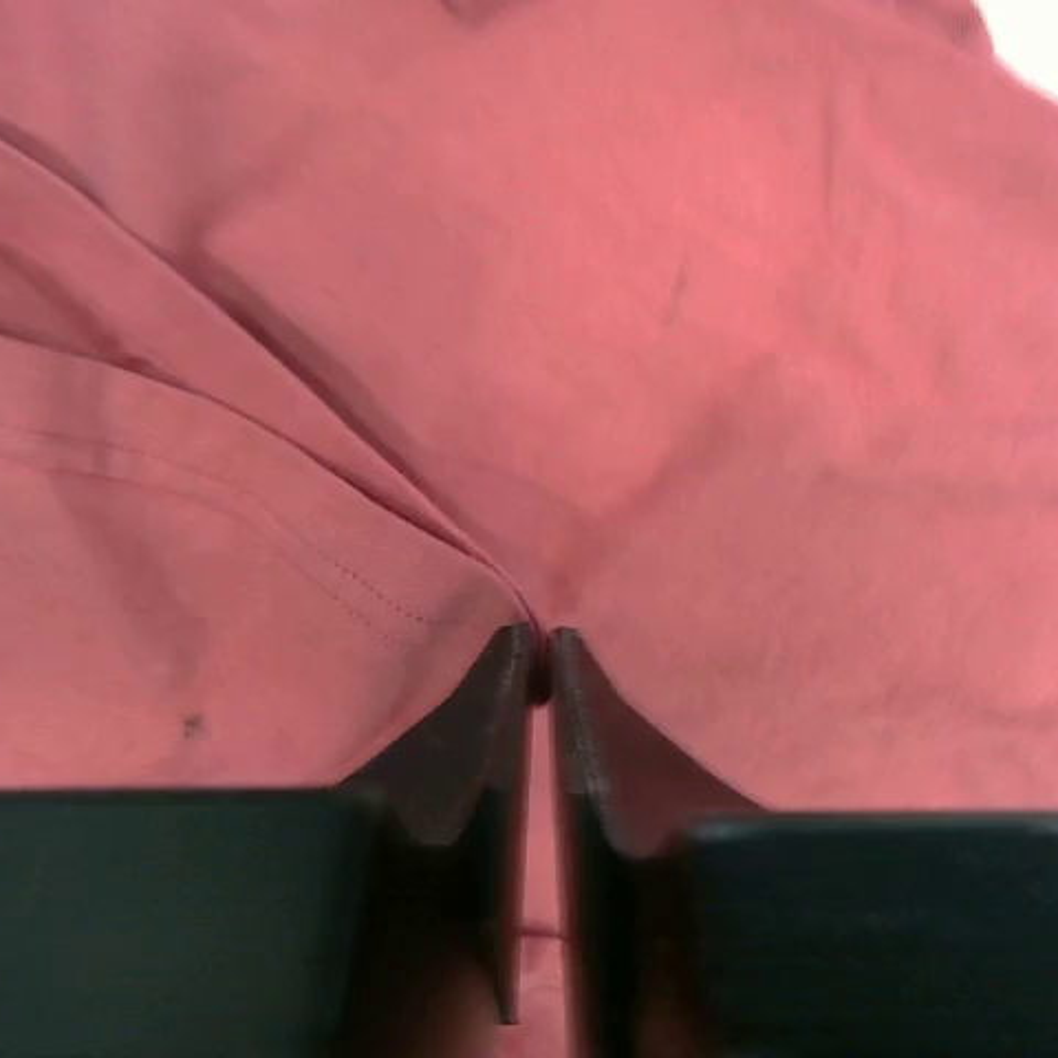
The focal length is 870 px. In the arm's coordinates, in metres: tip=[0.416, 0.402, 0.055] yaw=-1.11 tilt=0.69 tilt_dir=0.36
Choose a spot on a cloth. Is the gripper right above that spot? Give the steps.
Cloth: pixel (287, 347)
Spot straight below the gripper: (529, 609)
Offset right in the picture: about -0.045 m
Offset up in the picture: about 0.051 m
Picture right, in the arm's axes = (cos(yaw), sin(yaw)) = (cos(-1.11), sin(-1.11)) = (0.445, -0.896)
Picture up, in the arm's axes = (-sin(yaw), cos(yaw)) = (0.896, 0.445)
Move = offset right * picture right + offset up * picture up = -0.045 * (0.445, -0.896) + 0.051 * (0.896, 0.445) = (0.026, 0.063) m
Target = tip + move = (0.416, 0.402) + (0.026, 0.063) = (0.442, 0.465) m
Distance to move = sqrt(0.026^2 + 0.063^2) = 0.068 m
Lined up (within 0.02 m)? 0.068 >= 0.02, so no
